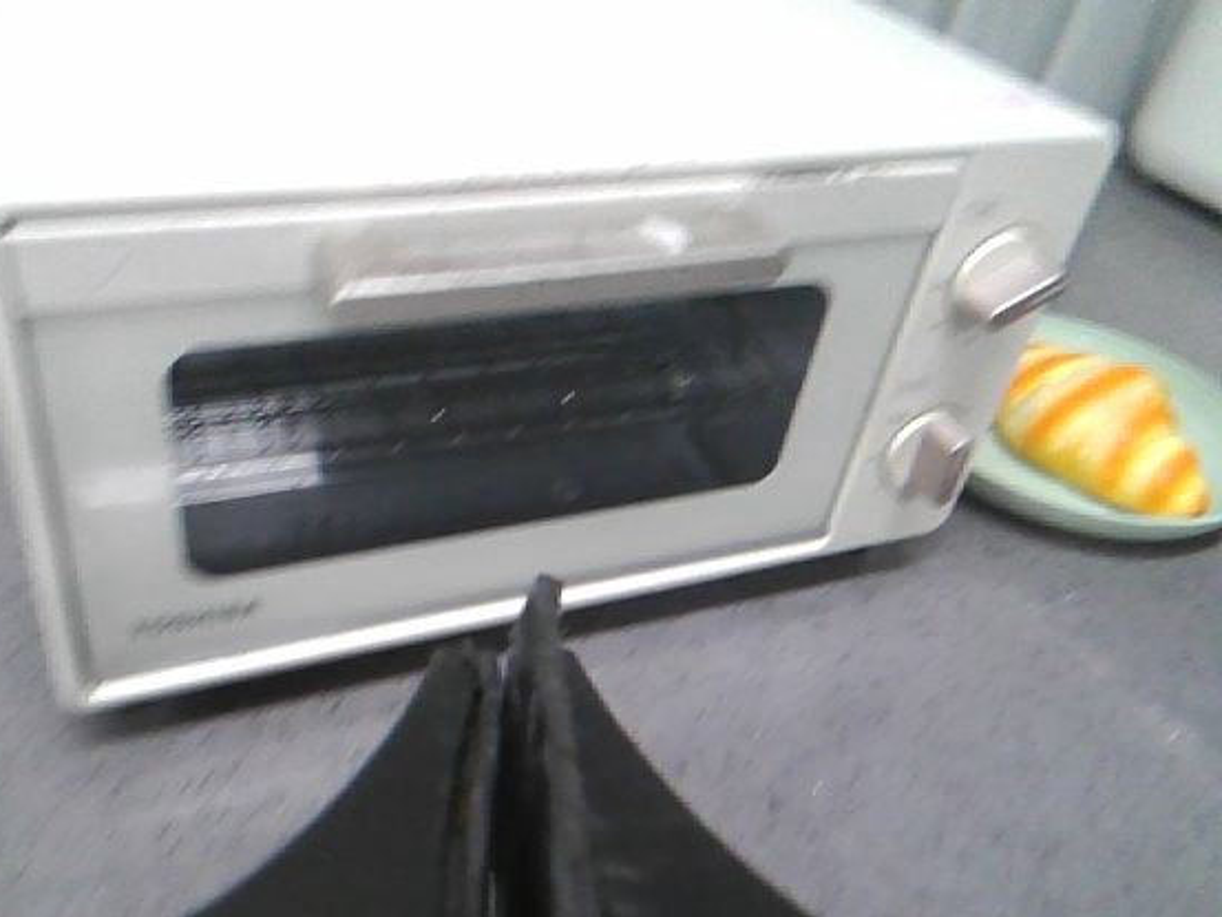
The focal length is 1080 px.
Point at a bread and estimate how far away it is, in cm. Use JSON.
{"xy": [1086, 418], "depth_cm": 53.4}
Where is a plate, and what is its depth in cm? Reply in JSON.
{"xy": [1004, 480], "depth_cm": 51.5}
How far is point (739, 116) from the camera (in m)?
0.346
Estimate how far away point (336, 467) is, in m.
0.343
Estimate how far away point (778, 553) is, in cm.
43.9
